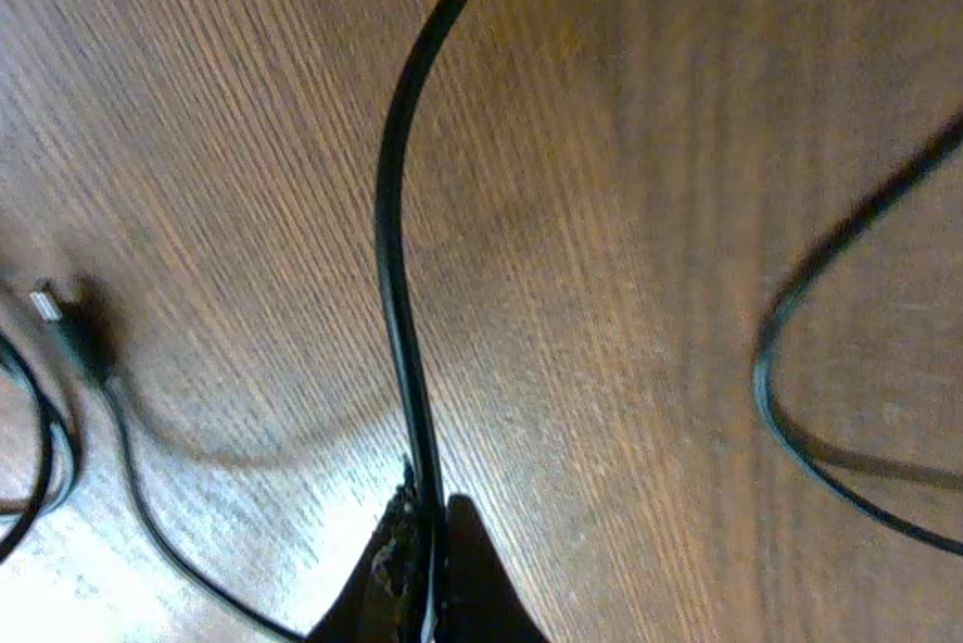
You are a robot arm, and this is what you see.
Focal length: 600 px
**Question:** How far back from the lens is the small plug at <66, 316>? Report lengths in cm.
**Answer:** around 14.2 centimeters

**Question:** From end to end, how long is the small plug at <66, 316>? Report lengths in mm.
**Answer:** around 27 millimeters

